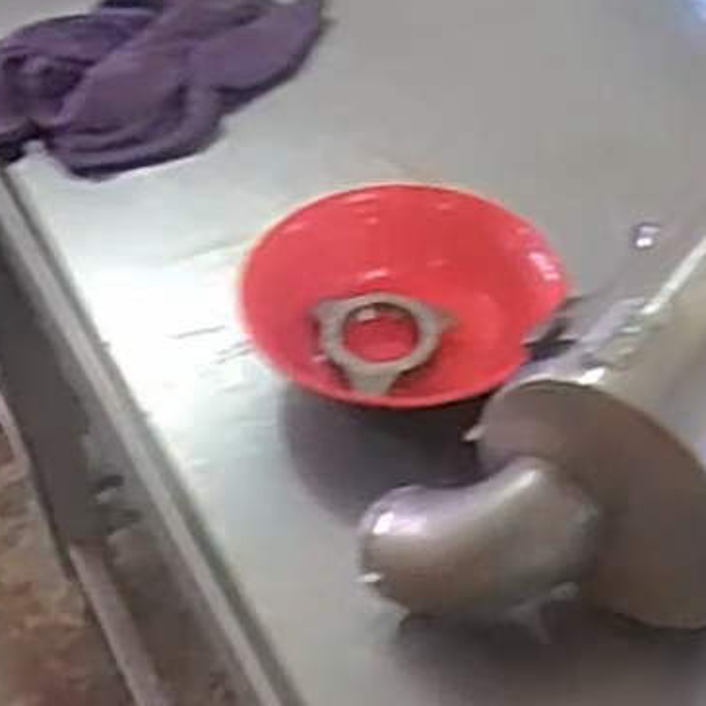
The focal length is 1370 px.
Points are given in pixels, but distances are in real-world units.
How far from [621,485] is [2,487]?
3.946ft

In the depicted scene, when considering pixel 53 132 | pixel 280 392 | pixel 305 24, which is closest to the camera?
pixel 280 392

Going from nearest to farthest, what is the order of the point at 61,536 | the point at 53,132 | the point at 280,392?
the point at 280,392, the point at 53,132, the point at 61,536

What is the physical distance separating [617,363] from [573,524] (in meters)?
0.073

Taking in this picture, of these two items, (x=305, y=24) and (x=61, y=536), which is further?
(x=61, y=536)

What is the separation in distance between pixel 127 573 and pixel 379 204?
84.1 centimetres

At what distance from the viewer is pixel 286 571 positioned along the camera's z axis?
2.189 feet

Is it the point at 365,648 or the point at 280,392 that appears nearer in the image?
the point at 365,648

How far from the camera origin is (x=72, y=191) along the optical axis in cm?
88.1

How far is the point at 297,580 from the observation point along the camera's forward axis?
0.663 m

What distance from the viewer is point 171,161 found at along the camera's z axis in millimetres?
891

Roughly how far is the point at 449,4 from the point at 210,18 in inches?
10.21

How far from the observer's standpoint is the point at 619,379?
0.570 metres

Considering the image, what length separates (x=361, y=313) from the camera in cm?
77.6

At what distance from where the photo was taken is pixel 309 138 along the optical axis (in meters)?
0.885

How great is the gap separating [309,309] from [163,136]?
0.211 m

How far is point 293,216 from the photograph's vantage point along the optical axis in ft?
2.561

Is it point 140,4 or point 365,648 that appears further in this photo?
point 140,4

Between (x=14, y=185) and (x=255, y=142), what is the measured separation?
153 millimetres

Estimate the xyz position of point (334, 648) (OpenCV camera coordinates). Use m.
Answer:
(-0.008, 0.140, 0.658)

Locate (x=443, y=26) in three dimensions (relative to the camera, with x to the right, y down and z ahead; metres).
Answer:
(0.074, -0.270, 1.123)

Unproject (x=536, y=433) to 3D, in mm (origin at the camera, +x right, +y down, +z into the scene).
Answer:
(81, 35, 602)

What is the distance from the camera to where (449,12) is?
1125mm
